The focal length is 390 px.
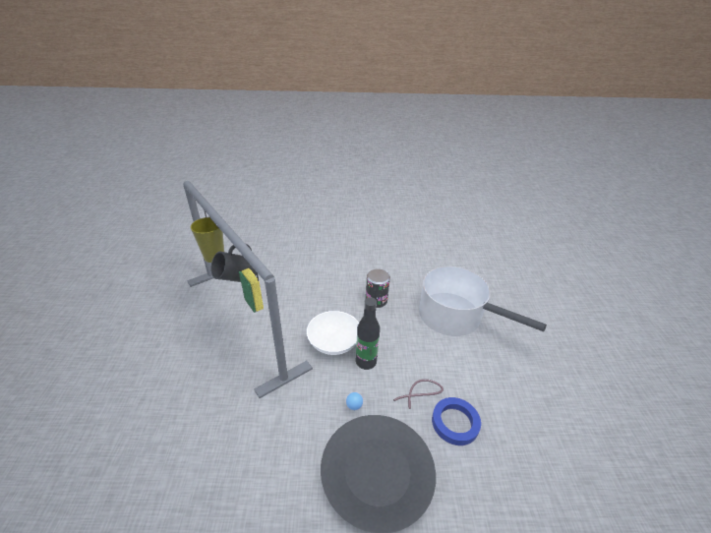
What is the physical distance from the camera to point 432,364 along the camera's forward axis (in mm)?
1092

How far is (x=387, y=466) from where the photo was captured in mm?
861

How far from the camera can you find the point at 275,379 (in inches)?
40.26

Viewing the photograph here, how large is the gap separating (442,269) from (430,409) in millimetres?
458

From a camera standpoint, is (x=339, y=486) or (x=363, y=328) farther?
(x=363, y=328)

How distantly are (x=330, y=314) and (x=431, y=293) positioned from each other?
35.9cm

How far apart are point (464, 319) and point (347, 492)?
1.841ft

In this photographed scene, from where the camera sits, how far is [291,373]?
1039 millimetres

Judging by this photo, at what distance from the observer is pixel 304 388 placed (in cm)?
101.6

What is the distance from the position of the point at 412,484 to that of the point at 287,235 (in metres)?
1.033

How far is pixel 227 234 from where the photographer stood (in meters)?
0.931

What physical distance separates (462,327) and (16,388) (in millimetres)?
1216

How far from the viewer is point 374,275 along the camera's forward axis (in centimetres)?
121.9

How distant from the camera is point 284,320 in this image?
120.8cm

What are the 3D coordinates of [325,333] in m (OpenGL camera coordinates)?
(-0.092, -0.204, -1.162)

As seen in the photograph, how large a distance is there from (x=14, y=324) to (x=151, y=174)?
3.412 ft

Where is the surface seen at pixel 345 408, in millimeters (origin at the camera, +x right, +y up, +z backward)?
(-25, -361, -975)

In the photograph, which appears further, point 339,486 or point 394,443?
point 394,443

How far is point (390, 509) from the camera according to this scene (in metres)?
0.790

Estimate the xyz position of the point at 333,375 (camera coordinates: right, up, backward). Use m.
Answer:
(-0.059, -0.298, -1.053)
